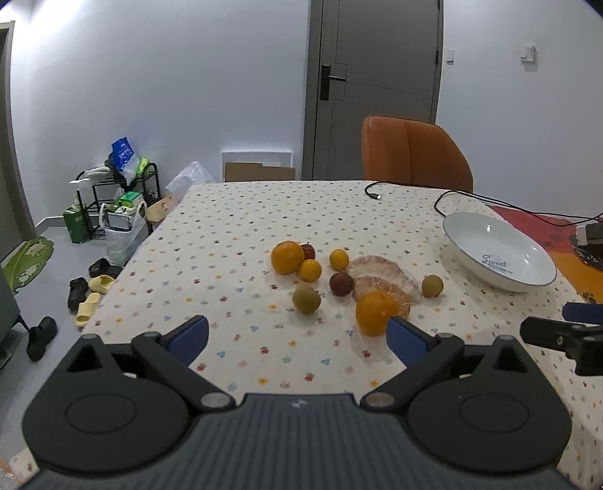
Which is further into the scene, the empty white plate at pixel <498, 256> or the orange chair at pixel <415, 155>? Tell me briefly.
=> Looks like the orange chair.
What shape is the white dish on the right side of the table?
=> The white dish is oval.
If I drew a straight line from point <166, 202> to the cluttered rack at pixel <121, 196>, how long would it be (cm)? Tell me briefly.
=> Looks like 31.6cm.
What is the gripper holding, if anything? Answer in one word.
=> Nothing
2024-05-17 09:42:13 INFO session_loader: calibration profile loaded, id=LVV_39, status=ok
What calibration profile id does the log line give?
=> The calibration profile id in the log line is LVV_39.
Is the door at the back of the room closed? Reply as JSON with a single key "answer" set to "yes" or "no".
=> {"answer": "yes"}
